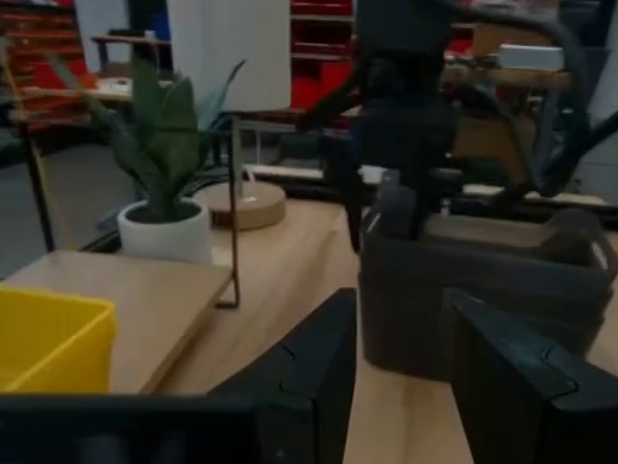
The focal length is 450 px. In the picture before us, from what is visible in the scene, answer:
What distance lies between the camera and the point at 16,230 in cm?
296.0

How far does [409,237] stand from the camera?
14.15 inches

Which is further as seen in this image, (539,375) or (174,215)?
(174,215)

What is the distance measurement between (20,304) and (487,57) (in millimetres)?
2532

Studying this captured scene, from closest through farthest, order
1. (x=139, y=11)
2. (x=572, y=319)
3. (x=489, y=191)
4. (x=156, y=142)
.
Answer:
(x=572, y=319) < (x=156, y=142) < (x=489, y=191) < (x=139, y=11)

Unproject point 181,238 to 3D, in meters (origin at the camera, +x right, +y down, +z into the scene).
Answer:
(-0.140, 0.008, 0.524)

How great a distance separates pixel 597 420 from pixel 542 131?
291.8cm

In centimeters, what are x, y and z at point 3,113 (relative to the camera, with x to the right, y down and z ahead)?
(-250.1, -97.8, 403.8)

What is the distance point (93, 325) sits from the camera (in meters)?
0.26

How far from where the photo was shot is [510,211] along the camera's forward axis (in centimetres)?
73.8

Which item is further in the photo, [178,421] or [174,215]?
[174,215]

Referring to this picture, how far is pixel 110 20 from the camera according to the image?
4.74m

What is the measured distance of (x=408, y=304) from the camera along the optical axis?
34.3 cm

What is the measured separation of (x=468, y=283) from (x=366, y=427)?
0.420 ft

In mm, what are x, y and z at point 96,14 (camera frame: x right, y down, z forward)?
(-2080, -2153, 4732)

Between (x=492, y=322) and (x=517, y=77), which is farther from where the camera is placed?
(x=517, y=77)

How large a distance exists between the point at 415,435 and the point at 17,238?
3.10 meters

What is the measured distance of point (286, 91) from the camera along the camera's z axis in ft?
2.16

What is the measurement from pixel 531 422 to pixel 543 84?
8.273 ft

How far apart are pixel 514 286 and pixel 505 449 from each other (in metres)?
0.26

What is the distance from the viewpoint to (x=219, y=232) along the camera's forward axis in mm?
672

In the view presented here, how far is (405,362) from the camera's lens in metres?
0.37

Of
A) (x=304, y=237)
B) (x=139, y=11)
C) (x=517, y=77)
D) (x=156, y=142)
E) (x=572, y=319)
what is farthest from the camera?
(x=139, y=11)
